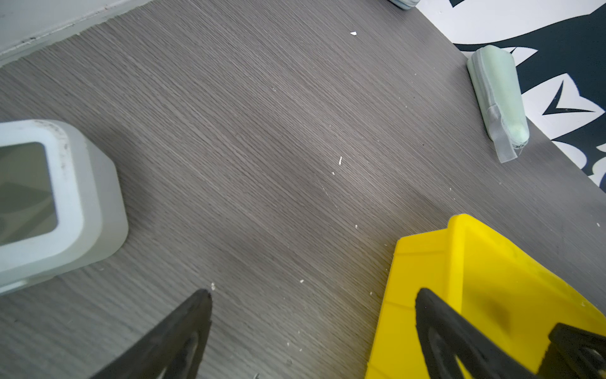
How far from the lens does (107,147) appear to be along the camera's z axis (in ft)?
0.508

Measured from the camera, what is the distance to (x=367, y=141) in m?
0.243

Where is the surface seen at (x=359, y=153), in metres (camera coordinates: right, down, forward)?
(0.062, -0.034, 0.234)

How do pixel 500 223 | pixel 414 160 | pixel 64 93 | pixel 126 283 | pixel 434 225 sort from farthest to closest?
pixel 500 223 > pixel 414 160 > pixel 434 225 > pixel 64 93 > pixel 126 283

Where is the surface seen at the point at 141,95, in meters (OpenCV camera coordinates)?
(-0.135, -0.070, 0.175)

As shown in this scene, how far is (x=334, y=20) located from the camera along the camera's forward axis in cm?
29.5

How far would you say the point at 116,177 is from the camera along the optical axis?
14.7cm

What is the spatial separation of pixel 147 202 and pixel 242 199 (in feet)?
0.219

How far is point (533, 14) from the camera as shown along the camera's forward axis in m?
0.361

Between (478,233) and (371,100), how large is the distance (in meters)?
0.179

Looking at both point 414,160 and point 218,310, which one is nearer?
point 218,310

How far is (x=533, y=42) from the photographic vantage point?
1.251ft

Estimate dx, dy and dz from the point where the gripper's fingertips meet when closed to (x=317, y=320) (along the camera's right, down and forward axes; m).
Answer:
(0.011, 0.049, 0.072)

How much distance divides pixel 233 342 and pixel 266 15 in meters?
0.310

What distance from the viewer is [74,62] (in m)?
0.166

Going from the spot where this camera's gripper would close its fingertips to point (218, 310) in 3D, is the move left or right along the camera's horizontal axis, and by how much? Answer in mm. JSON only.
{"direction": "left", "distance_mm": 59}

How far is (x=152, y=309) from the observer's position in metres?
0.135

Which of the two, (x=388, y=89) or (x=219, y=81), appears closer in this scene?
(x=219, y=81)

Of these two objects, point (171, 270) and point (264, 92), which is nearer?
point (171, 270)

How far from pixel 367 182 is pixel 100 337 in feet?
0.753

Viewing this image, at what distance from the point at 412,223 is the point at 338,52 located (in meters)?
0.219

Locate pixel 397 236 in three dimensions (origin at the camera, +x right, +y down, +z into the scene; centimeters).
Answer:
(9.6, 4.9, 21.9)

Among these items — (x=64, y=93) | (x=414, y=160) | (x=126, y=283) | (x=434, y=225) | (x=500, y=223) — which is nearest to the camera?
(x=126, y=283)

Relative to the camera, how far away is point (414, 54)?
13.52 inches

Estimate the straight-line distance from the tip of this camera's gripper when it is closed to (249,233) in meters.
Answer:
0.087

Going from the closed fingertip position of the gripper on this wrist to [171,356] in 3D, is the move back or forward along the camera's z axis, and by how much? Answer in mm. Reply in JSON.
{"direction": "back", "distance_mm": 24}

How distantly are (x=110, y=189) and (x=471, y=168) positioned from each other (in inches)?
15.54
